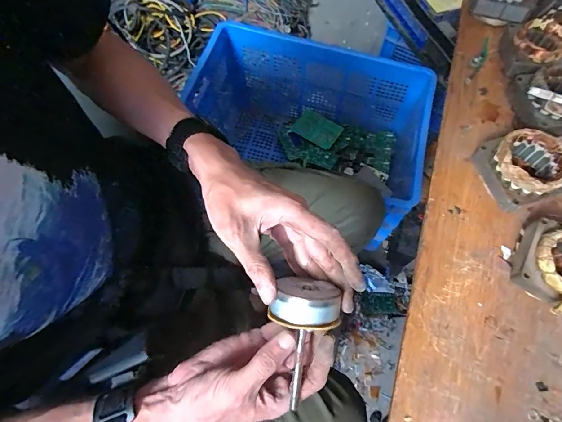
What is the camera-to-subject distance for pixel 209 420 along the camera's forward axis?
285 mm

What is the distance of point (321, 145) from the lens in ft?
3.600

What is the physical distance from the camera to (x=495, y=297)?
12.99 inches

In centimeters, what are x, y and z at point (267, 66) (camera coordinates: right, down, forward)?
(-3.7, -43.3, 101.1)

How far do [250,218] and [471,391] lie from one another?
0.859ft

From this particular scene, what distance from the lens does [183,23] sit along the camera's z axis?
1327mm

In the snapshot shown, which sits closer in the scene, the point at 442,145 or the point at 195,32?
the point at 442,145

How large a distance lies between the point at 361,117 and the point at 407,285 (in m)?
0.570

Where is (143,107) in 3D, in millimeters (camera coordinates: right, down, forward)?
(-137, -105, 352)

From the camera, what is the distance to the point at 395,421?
0.298 meters

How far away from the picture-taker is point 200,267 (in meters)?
0.484

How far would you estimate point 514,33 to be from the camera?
0.407 metres

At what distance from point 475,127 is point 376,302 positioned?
71.8 centimetres

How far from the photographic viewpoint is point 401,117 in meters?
1.024

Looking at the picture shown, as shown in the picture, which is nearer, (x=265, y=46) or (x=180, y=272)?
(x=180, y=272)

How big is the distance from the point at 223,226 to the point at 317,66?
83.9 cm

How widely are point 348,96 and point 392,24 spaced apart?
0.239 meters

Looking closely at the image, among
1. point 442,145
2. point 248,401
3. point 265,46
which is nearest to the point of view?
point 248,401

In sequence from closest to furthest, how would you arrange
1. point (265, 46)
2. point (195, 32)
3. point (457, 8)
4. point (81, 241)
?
point (81, 241)
point (457, 8)
point (265, 46)
point (195, 32)

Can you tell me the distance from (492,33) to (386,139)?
64.7 cm

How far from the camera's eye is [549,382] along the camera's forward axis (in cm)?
29.7

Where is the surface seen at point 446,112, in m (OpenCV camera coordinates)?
(0.217, -0.128, 0.419)

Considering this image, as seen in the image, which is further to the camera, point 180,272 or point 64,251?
point 180,272
